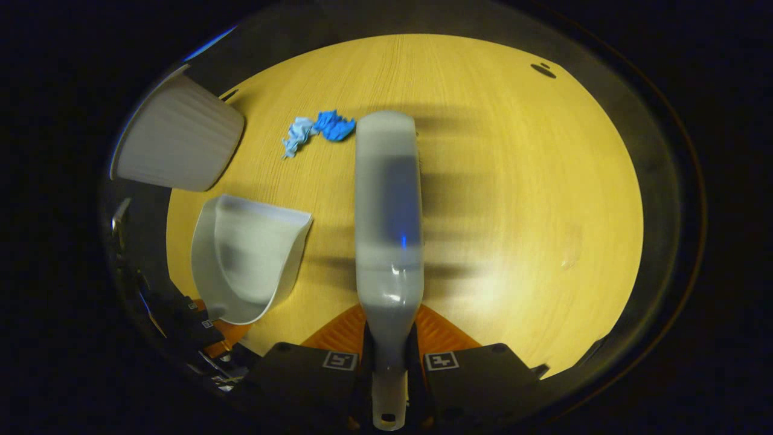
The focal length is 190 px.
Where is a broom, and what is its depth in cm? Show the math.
Pixel: (388, 217)
Edges: (355, 272), (423, 269)
Apparent size = sqrt((423 - 355)**2 + (272 - 269)**2) = 68 px
Real size ~ 3.6 cm
Distance = focal length * real size / apparent size = 190 * 3.6 / 68 = 10.1 cm
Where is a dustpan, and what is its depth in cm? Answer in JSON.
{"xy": [258, 246], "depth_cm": 19.9}
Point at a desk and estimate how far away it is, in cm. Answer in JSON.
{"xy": [513, 182], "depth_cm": 16.7}
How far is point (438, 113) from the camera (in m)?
0.184
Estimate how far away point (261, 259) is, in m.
0.198
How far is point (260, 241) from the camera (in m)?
0.199
